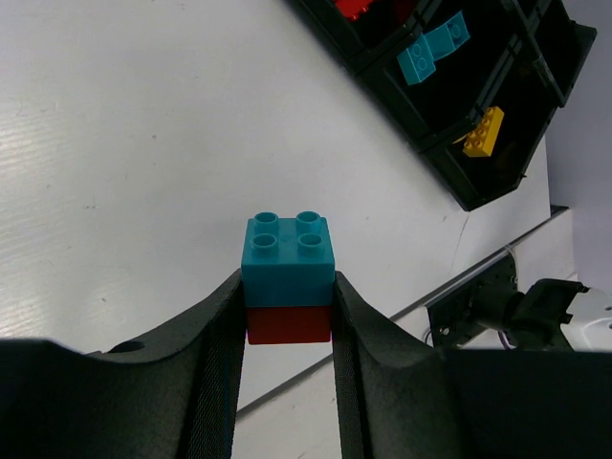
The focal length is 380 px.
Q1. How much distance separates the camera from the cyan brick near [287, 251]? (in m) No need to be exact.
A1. 0.13

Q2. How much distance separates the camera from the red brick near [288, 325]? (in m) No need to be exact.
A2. 0.14

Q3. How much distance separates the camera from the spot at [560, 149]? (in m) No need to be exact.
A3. 0.64

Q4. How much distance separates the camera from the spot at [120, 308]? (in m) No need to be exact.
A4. 0.32

